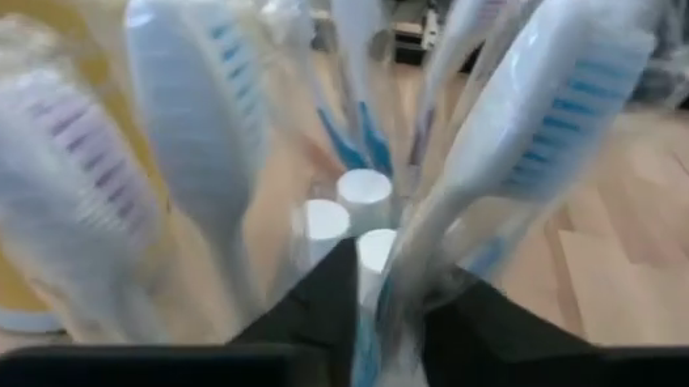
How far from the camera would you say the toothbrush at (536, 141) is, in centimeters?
6.8 cm
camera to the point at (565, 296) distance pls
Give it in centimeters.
27.0 cm
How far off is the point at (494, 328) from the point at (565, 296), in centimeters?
24.3 cm
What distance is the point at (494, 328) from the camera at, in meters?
0.063 m
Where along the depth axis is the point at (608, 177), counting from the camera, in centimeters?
39.5 cm
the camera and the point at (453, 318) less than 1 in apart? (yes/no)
no
